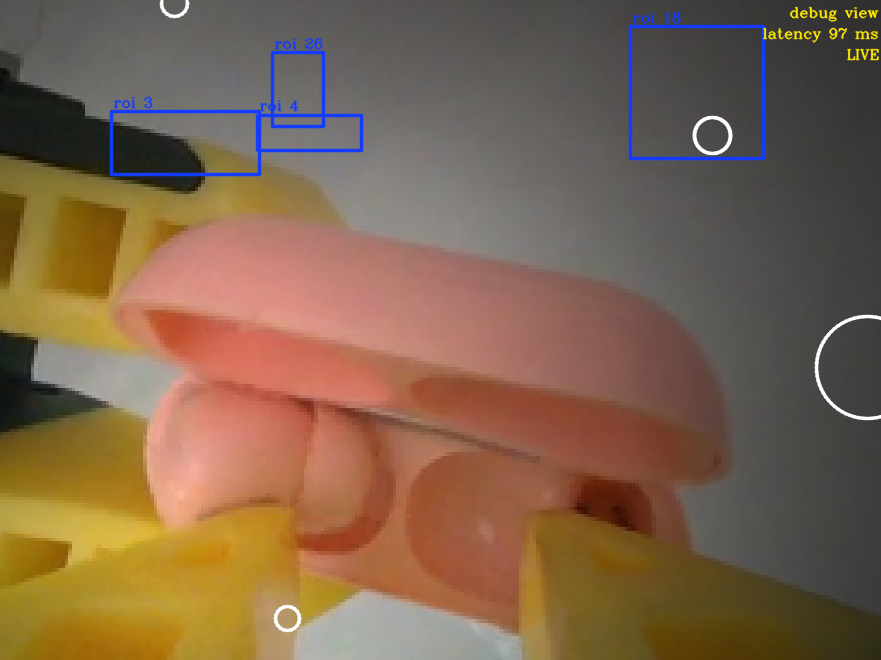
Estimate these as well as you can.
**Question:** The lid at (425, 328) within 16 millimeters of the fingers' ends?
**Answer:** no

